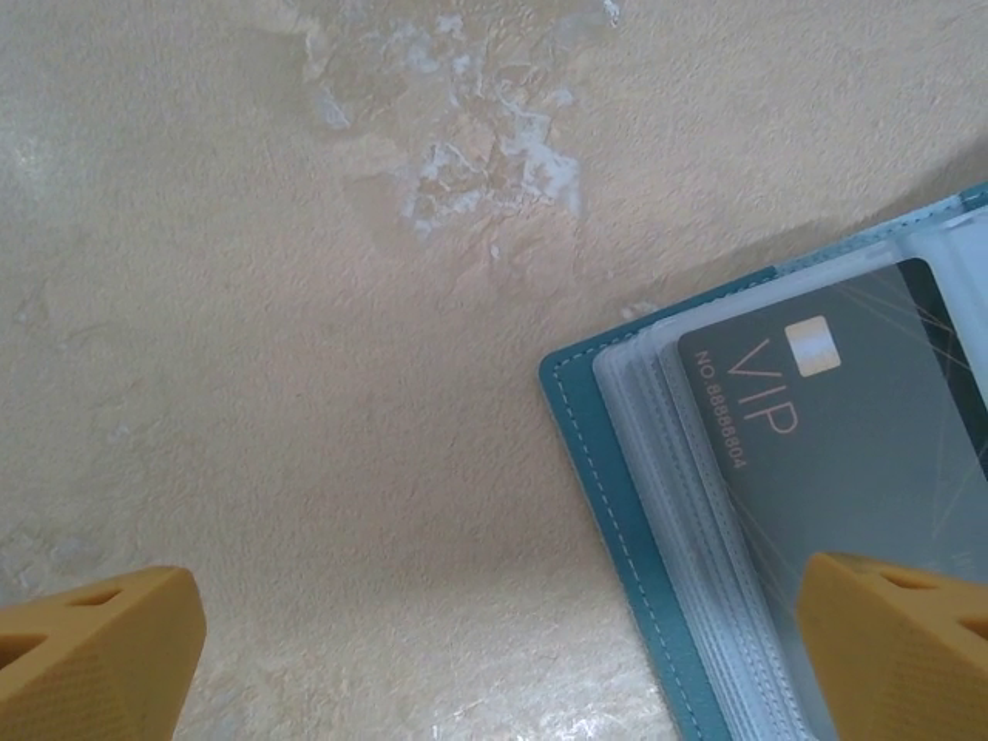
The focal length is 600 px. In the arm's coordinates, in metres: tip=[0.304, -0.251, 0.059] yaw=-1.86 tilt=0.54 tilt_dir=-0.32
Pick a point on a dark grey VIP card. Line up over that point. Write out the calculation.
Dark grey VIP card: pixel (863, 417)
Spot straight below the gripper: (489, 535)
Gap right in the picture ~ 0.077 m
Gap up in the picture ~ 0.026 m
Picture right, in the arm's axes = (cos(yaw), sin(yaw)) = (cos(-1.86), sin(-1.86)) = (-0.285, -0.958)
Picture up, in the arm's axes = (-sin(yaw), cos(yaw)) = (0.958, -0.285)
Move = gap right * picture right + gap up * picture up = 0.077 * (-0.285, -0.958) + 0.026 * (0.958, -0.285) = (0.003, -0.081) m
Goal = tip + move = (0.304, -0.251) + (0.003, -0.081) = (0.307, -0.332) m
Distance to move = sqrt(0.003**2 + (-0.081)**2) = 0.081 m
Lined up already (within 0.02 m)? 0.081 >= 0.02, so no
